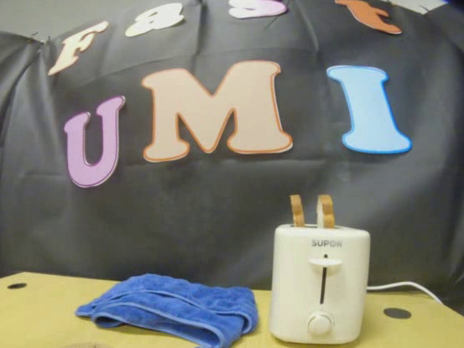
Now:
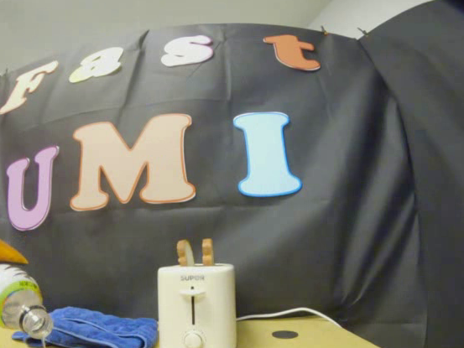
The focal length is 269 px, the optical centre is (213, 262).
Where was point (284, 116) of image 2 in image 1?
[381, 73]
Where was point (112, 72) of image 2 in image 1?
[175, 24]
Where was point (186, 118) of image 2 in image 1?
[273, 65]
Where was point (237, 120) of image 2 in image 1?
[330, 71]
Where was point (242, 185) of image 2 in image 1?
[346, 139]
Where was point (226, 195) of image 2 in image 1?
[329, 149]
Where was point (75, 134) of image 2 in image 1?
[144, 82]
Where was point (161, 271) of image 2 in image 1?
[280, 232]
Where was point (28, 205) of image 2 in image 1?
[92, 160]
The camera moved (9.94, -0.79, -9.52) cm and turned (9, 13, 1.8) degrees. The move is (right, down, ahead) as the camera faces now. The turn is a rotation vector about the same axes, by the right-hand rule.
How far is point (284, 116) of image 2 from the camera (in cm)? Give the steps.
Same point in image 1: (381, 73)
Lens distortion: too large to triangulate
Depth by eye ≈ 70.3 cm
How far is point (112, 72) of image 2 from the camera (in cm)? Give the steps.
Same point in image 1: (175, 24)
Lens distortion: too large to triangulate
Depth by eye ≈ 74.2 cm
